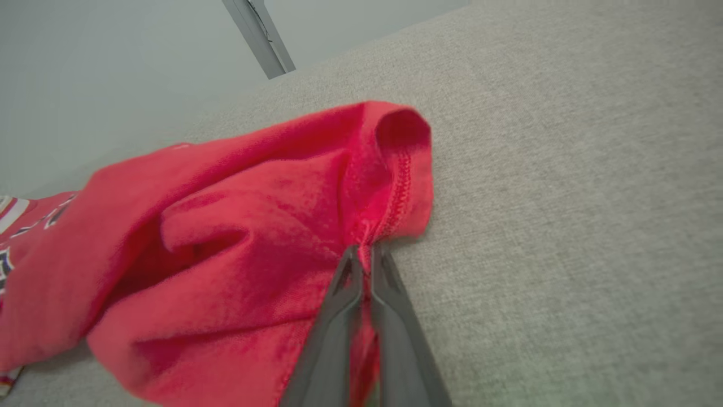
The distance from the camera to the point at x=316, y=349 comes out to 0.061 m.
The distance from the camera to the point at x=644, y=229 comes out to 0.086 m.
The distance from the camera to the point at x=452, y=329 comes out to 0.086 m.
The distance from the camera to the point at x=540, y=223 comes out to 0.098 m.
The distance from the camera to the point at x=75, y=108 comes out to 0.599 m.
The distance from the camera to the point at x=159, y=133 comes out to 0.275 m.
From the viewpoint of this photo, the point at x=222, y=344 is 0.092 m away.
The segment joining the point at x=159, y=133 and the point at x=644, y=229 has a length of 0.363 m.
